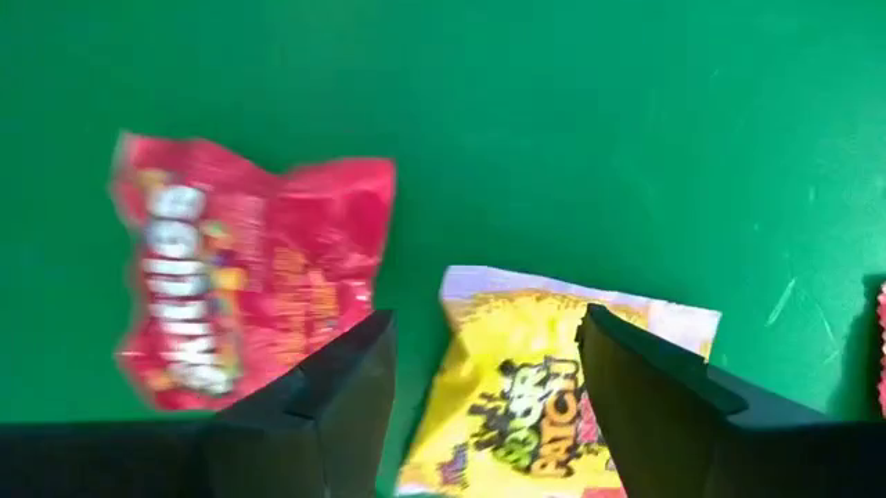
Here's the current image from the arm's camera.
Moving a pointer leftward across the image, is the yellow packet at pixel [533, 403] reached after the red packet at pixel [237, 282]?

no

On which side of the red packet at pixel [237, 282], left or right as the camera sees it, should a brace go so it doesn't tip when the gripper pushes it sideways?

left

